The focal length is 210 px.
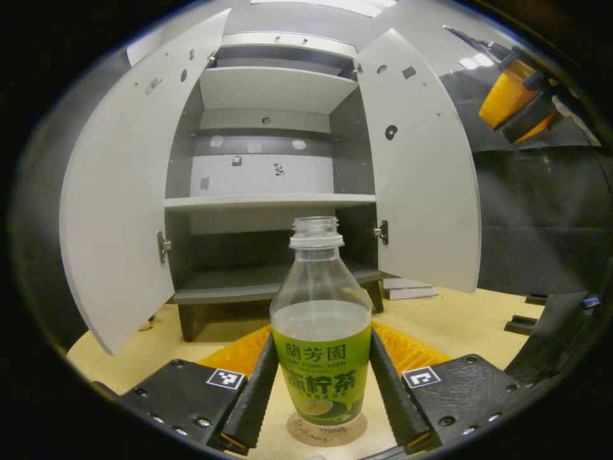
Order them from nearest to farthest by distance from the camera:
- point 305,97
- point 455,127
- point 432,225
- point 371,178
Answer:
point 455,127 < point 432,225 < point 371,178 < point 305,97

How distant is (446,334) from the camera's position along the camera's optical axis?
290 mm

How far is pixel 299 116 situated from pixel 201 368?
80.6 cm

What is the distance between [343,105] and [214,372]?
2.469ft

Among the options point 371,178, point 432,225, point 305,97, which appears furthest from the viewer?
point 305,97

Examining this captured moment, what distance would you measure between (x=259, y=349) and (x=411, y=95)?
0.468 m

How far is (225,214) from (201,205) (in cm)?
20.5

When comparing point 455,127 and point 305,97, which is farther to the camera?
point 305,97

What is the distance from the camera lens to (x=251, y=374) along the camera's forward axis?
7.4 centimetres

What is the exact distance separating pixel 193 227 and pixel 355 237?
0.447 meters

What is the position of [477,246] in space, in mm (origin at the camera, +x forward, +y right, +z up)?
(203, 230, -25)

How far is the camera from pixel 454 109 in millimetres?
194

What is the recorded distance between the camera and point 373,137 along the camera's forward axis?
41.8 centimetres

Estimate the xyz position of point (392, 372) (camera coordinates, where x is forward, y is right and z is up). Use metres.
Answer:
(0.068, 0.039, -0.077)

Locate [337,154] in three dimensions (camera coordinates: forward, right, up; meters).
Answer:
(0.631, 0.098, 0.284)

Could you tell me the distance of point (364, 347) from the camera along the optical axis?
9.2 cm

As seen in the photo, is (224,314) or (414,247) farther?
(224,314)

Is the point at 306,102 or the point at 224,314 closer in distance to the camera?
the point at 224,314

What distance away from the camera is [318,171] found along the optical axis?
2.252 ft

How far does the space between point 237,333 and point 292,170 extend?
0.566m

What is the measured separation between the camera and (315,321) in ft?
0.293

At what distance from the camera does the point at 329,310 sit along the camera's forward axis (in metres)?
0.092

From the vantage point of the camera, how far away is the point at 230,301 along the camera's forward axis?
0.327m
